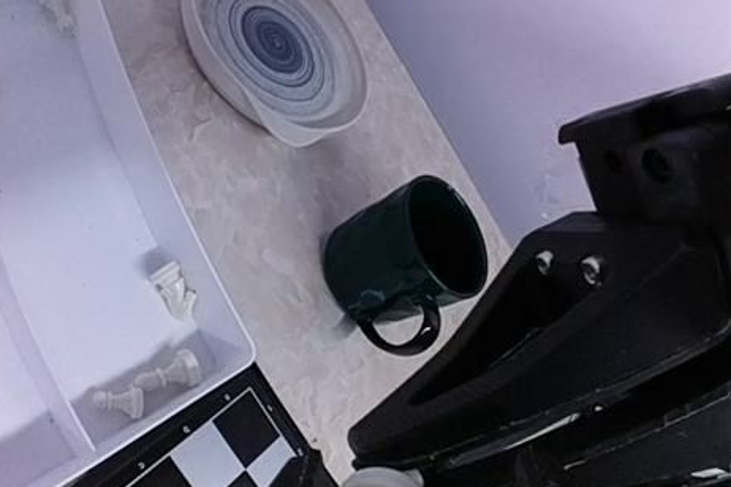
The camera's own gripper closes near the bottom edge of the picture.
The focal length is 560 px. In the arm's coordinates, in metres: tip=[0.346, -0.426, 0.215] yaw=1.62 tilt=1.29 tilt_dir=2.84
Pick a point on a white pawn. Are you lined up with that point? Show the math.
White pawn: at (128, 402)
Spot straight below the gripper: (406, 480)
Gap right in the picture: about 0.011 m, ignoring height (the point only appears left of the landing spot because of the viewpoint)
Gap up in the picture: about 0.053 m
Picture right, in the arm's axes = (cos(yaw), sin(yaw)) = (cos(1.62), sin(1.62)) = (-0.049, 0.999)
Picture up, in the arm's axes = (-sin(yaw), cos(yaw)) = (-0.999, -0.049)
Move = gap right * picture right + gap up * picture up = 0.011 * (-0.049, 0.999) + 0.053 * (-0.999, -0.049) = (-0.053, 0.008) m
Goal = tip + move = (0.346, -0.426) + (-0.053, 0.008) = (0.293, -0.418) m
Distance to move = sqrt((-0.053)^2 + 0.008^2) = 0.054 m
Lined up (within 0.02 m)? 0.054 >= 0.02, so no
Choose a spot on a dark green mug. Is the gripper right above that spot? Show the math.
Dark green mug: at (405, 256)
Spot straight below the gripper: (406, 480)
Gap right in the picture: about 0.138 m
Gap up in the picture: about 0.169 m
Picture right, in the arm's axes = (cos(yaw), sin(yaw)) = (cos(1.62), sin(1.62)) = (-0.049, 0.999)
Picture up, in the arm's axes = (-sin(yaw), cos(yaw)) = (-0.999, -0.049)
Move = gap right * picture right + gap up * picture up = 0.138 * (-0.049, 0.999) + 0.169 * (-0.999, -0.049) = (-0.176, 0.130) m
Goal = tip + move = (0.346, -0.426) + (-0.176, 0.130) = (0.170, -0.296) m
Distance to move = sqrt((-0.176)^2 + 0.130^2) = 0.219 m
Lined up (within 0.02 m)? 0.219 >= 0.02, so no
